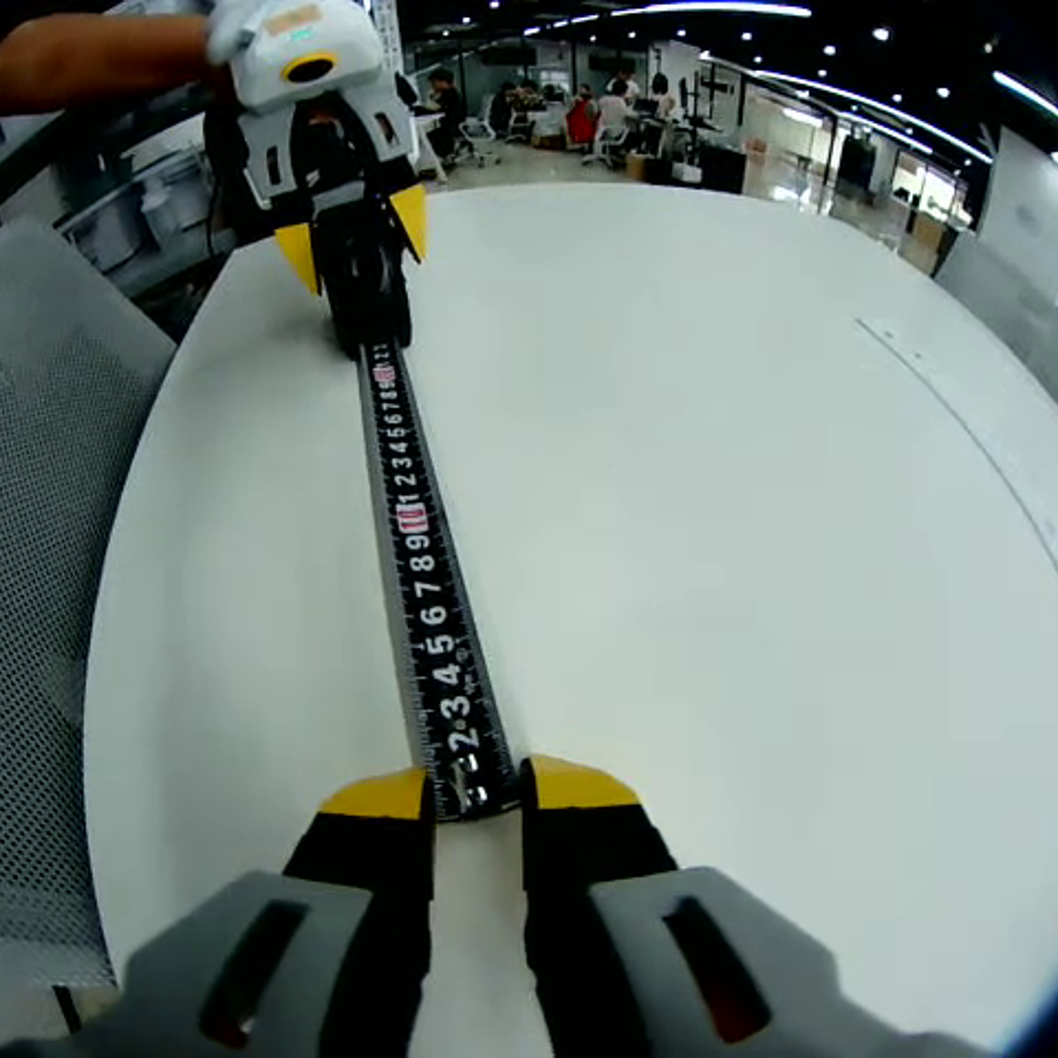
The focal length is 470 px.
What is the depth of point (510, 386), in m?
0.224
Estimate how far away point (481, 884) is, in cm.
10.6
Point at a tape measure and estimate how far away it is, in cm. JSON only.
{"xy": [446, 688], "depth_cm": 12.6}
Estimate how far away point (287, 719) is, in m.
0.138
